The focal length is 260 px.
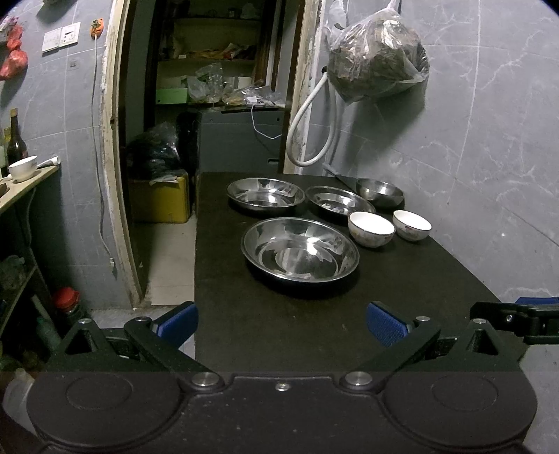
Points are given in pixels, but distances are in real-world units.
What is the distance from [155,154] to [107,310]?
3.560 feet

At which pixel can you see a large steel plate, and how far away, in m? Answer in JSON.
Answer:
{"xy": [300, 250], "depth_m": 0.387}

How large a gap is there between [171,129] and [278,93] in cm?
86.8

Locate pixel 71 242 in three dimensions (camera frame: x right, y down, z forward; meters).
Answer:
(-0.918, 0.007, 0.859)

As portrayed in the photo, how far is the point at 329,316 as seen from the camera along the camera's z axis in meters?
0.290

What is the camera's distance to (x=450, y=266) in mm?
417

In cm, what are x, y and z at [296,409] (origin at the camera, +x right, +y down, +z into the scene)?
(0.3, 3.7, 4.8)

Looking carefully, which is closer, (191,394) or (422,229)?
(191,394)

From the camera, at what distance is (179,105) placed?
5.775 ft

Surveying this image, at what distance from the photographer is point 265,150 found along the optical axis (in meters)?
1.322

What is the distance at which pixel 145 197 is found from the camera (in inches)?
66.64

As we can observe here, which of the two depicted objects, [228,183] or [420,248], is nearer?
[420,248]

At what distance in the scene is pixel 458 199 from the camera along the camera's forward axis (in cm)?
44.5

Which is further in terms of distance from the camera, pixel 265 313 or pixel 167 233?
pixel 167 233

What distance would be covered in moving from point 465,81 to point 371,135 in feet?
1.208

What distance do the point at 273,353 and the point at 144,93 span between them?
214.8cm

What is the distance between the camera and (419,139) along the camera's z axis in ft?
1.755

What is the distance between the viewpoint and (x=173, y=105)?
5.724ft

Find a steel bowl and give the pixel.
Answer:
(380,191)
